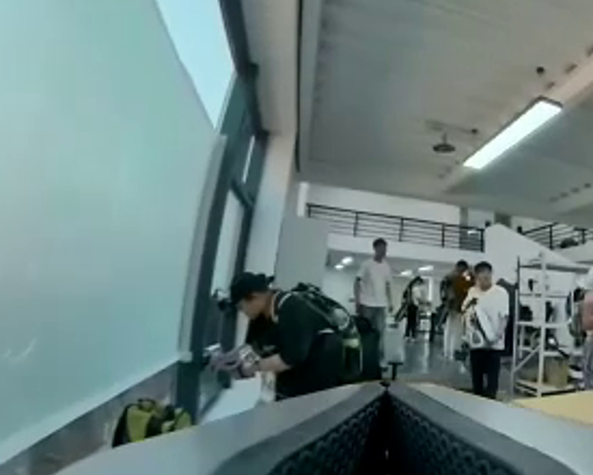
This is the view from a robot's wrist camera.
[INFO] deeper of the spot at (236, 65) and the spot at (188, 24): The spot at (236, 65).
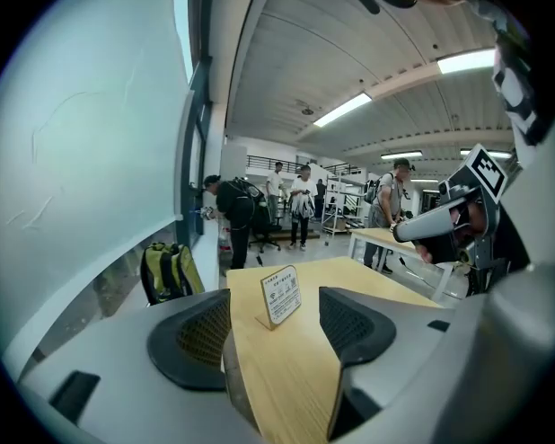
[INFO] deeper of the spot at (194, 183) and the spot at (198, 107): The spot at (194, 183).
